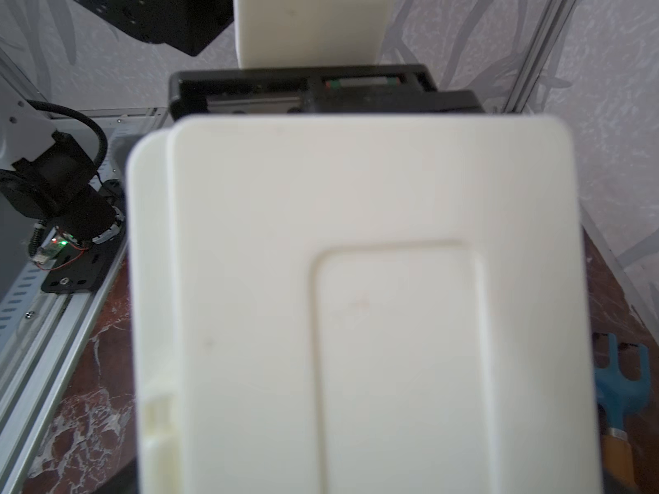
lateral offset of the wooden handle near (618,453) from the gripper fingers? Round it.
Right by 25cm.
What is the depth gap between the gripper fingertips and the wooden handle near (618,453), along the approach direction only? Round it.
10cm.
